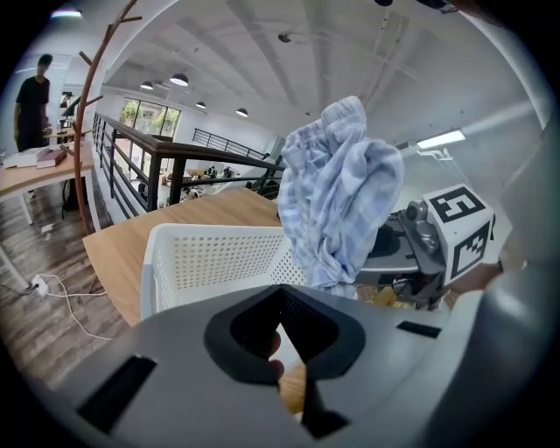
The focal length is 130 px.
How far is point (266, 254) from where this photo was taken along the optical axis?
385 mm

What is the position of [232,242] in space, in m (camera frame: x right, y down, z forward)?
(-0.109, 0.049, 0.287)

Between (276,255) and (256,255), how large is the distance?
8.0 cm

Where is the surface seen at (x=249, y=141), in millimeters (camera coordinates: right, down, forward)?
(-1425, -3774, 5560)

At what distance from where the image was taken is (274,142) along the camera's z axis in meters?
5.547

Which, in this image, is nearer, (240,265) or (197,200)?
(240,265)

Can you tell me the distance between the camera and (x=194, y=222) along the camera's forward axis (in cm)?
52.6

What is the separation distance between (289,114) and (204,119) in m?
4.287

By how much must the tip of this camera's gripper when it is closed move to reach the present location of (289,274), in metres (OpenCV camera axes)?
(0.020, 0.109, 0.277)

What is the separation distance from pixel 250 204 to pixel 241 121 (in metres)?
6.411

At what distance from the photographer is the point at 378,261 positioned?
116 millimetres

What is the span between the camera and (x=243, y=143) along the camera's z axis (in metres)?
5.732

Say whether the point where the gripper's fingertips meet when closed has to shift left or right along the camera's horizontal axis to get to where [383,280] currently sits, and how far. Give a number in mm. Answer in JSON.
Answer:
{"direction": "right", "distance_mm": 99}

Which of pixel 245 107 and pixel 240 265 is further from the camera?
pixel 245 107

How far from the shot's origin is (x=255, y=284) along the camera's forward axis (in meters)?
0.402

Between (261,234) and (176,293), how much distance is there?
26.6 cm

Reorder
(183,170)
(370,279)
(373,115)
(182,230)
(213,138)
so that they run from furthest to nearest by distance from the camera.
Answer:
(213,138) > (373,115) > (183,170) > (182,230) > (370,279)

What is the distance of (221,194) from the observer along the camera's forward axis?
873 mm

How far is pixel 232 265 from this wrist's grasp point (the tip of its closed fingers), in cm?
26.2

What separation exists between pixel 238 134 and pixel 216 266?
7.004m

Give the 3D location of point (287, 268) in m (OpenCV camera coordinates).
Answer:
(0.023, 0.146, 0.396)

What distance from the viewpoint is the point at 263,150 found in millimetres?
5869

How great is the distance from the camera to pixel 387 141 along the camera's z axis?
3.236 meters

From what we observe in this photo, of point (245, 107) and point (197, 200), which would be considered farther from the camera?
point (245, 107)

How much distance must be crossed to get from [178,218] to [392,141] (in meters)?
5.395

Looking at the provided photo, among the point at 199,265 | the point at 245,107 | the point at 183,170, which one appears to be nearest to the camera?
the point at 199,265

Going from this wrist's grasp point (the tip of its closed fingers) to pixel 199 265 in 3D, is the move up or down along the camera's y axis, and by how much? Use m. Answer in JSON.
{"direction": "down", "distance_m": 0.047}
